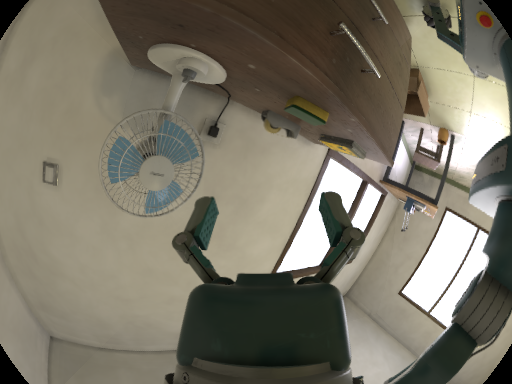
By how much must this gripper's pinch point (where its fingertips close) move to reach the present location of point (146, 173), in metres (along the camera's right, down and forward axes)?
(-0.233, -0.045, 0.200)

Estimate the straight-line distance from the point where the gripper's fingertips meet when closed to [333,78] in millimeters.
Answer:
307

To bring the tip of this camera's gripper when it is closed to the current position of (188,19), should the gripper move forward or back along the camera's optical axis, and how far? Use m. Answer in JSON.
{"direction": "forward", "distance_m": 0.036}

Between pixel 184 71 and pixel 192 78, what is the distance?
0.024 metres

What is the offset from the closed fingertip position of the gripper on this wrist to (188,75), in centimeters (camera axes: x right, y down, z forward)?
(-14.4, -24.1, 17.0)

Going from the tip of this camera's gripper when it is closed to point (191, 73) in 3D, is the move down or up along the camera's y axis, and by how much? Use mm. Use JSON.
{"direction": "up", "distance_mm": 246}

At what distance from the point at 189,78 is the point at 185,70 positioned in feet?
0.068

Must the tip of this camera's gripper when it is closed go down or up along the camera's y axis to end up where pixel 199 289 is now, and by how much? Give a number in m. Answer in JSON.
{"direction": "down", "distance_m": 0.028}

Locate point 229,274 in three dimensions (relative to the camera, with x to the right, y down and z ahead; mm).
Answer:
(-158, 493, 987)

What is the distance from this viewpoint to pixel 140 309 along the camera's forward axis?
0.767m

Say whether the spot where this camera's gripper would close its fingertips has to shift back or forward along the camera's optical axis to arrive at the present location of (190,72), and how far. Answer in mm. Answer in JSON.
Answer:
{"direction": "forward", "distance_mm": 169}

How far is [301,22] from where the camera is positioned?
20.0cm

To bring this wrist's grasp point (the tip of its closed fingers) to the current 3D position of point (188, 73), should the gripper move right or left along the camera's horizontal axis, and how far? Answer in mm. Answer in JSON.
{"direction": "left", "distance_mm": 143}

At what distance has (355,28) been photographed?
24.7cm

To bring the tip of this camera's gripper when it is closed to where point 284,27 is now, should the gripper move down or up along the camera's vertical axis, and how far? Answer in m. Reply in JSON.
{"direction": "up", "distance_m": 0.264}

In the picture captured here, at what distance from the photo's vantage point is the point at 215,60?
0.293m

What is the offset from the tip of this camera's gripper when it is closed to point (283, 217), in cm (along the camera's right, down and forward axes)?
(15.0, 13.9, 89.3)

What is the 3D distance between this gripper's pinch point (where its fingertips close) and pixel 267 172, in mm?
729

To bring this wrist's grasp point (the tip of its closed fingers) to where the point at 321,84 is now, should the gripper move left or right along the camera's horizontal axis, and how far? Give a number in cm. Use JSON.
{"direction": "right", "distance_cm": 10.5}

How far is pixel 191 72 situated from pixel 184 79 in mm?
22
